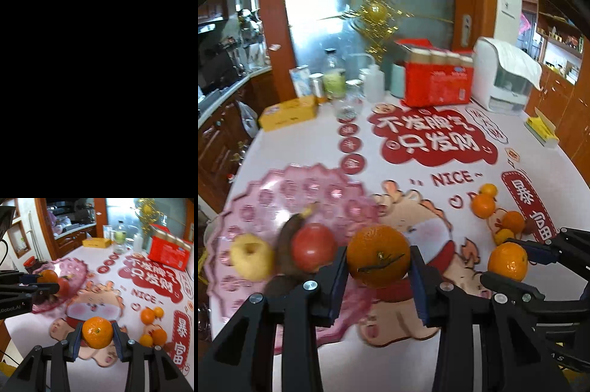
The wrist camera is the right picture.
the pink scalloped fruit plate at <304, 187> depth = 27.7 cm
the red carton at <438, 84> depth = 49.8 cm
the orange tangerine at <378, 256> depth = 9.4 cm
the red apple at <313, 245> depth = 19.7 cm
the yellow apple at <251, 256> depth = 17.6 cm
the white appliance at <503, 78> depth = 47.9 cm
